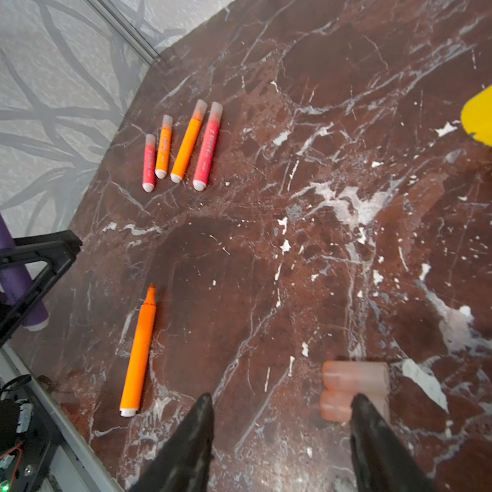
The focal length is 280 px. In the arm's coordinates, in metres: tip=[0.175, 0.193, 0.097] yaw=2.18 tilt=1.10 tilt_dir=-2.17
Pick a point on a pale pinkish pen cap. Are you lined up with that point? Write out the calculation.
Pale pinkish pen cap: pixel (350, 376)
Where the gripper would land if it went straight down: (364, 409)
Error right in the image ≈ -0.001 m
Error up in the image ≈ 0.016 m
Image right, in the arm's axes = (cos(yaw), sin(yaw)) = (cos(2.18), sin(2.18)) = (-0.572, 0.820)
Image up, in the arm's axes = (-sin(yaw), cos(yaw)) = (-0.820, -0.572)
Move = error right × image right + error up × image up = -0.001 × (-0.572, 0.820) + 0.016 × (-0.820, -0.572) = (-0.013, -0.010) m
Goal = tip + move = (0.175, 0.193) + (-0.013, -0.010) = (0.162, 0.183) m
Distance to move = √((-0.013)² + (-0.010)²) = 0.016 m
Lined up (within 0.02 m)? 0.016 < 0.02, so yes
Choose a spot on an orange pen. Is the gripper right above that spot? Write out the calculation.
Orange pen: pixel (139, 354)
Where the gripper would land if it went straight down: (364, 409)
Error right in the image ≈ -0.216 m
Error up in the image ≈ 0.049 m
Image right, in the arm's axes = (cos(yaw), sin(yaw)) = (cos(2.18), sin(2.18)) = (-0.572, 0.820)
Image up, in the arm's axes = (-sin(yaw), cos(yaw)) = (-0.820, -0.572)
Move = error right × image right + error up × image up = -0.216 × (-0.572, 0.820) + 0.049 × (-0.820, -0.572) = (0.083, -0.205) m
Goal = tip + move = (0.175, 0.193) + (0.083, -0.205) = (0.258, -0.012) m
Distance to move = √(0.083² + (-0.205)²) = 0.221 m
Lined up (within 0.02 m)? 0.221 ≥ 0.02, so no
